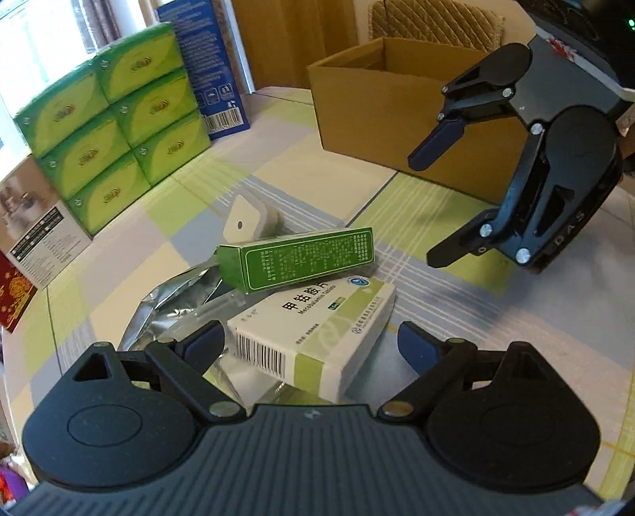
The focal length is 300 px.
Input: What's your best estimate of how long the long green box at pixel [302, 258] is? Report lengths in m. Answer in JSON.
Output: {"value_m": 0.124}
Input: Tell me how wide the long green box at pixel [302, 258] is. Report lengths in m. Answer in JSON.
Output: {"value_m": 0.033}
Input: How far is the open cardboard box at pixel [397, 115] from where the picture was taken? Report lengths in m. Answer in JSON.
Output: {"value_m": 0.294}
Input: So which is further, the white plug adapter at pixel [250, 218] or the silver foil pouch at pixel [175, 302]? Answer in JSON.
Output: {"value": "white plug adapter"}
Input: Where along the depth axis is the long green box at pixel [302, 258], counting from the camera? Report lengths in m. Answer in JSON.
Output: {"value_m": 0.205}
